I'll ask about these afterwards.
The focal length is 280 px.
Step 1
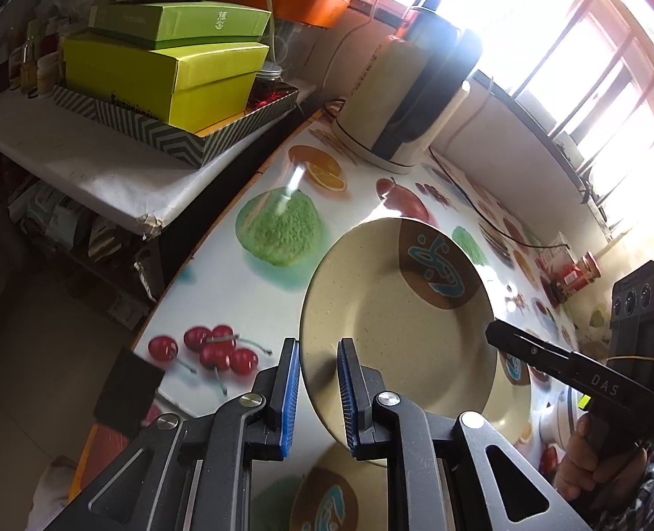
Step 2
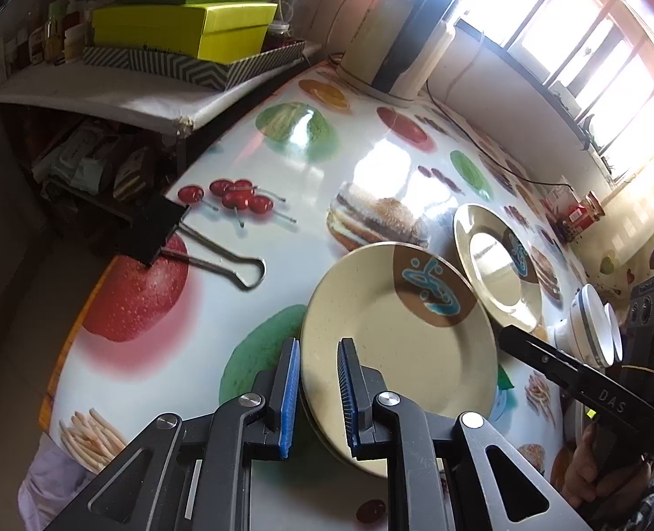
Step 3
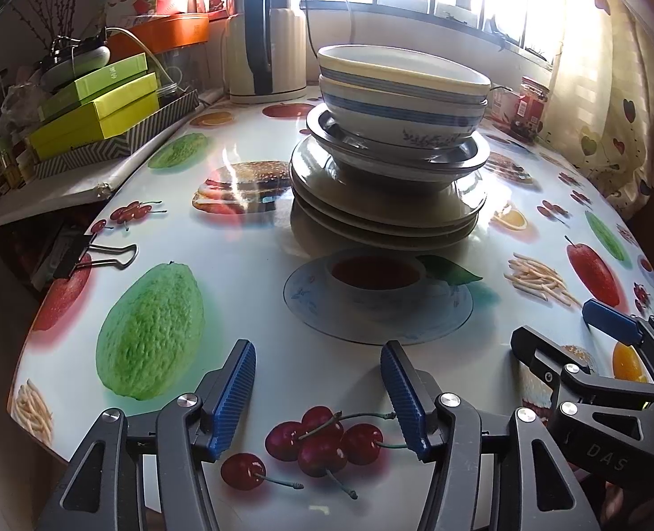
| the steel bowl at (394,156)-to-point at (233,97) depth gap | 27 centimetres. |
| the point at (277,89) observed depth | 39 centimetres. |
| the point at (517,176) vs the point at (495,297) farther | The point at (517,176). |
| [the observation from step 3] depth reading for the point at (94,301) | 14 centimetres. |
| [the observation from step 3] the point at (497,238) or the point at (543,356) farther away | The point at (497,238). |
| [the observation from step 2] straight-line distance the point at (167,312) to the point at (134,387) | 5 centimetres. |
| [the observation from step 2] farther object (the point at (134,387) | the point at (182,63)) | The point at (182,63). |
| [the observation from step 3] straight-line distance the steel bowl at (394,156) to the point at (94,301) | 21 centimetres. |
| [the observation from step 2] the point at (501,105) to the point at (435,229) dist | 54 centimetres. |
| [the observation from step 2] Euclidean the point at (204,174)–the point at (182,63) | 19 centimetres. |
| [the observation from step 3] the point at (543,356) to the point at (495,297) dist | 6 centimetres. |
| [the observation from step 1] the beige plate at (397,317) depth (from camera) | 16 centimetres. |
